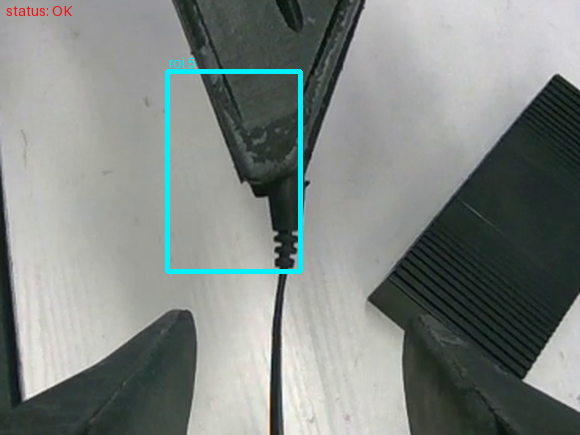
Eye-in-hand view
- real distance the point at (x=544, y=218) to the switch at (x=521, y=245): 18 mm.
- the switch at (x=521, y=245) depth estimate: 276 mm.
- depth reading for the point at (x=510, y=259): 273 mm.
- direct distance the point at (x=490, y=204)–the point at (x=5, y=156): 204 mm.
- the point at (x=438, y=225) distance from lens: 274 mm.
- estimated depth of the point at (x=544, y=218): 283 mm.
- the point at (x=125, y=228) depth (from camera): 282 mm.
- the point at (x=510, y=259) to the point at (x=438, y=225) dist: 32 mm.
